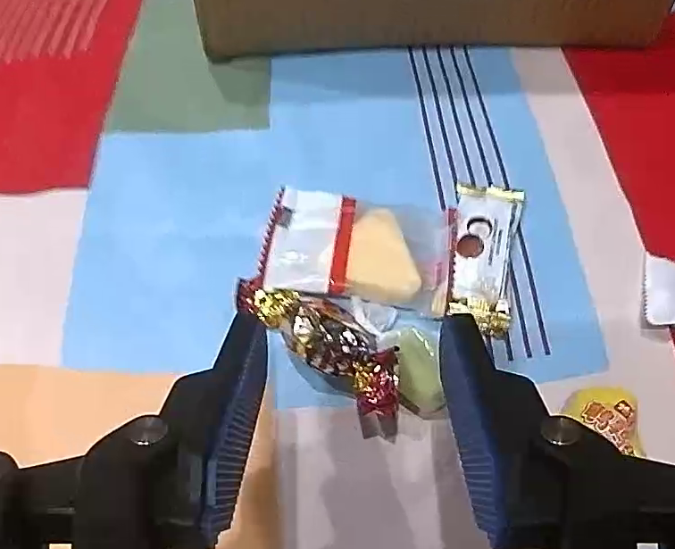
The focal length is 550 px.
How far away does the point at 216,484 sit from the point where this was shot? (Unit: m) Answer in JSON.
Answer:
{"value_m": 0.079}
Say which is nearer to the lens: the point at 179,150 or the point at 235,533. Answer in JSON.
Answer:
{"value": "point at 235,533"}
Let me check the distance from the point at 631,461 to the gold-red foil candy at 333,349. (Unit: m) Answer in JSON.
Answer:
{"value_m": 0.097}
distance camera the yellow cake
(Unit: m) Answer in JSON.
Answer:
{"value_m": 0.177}
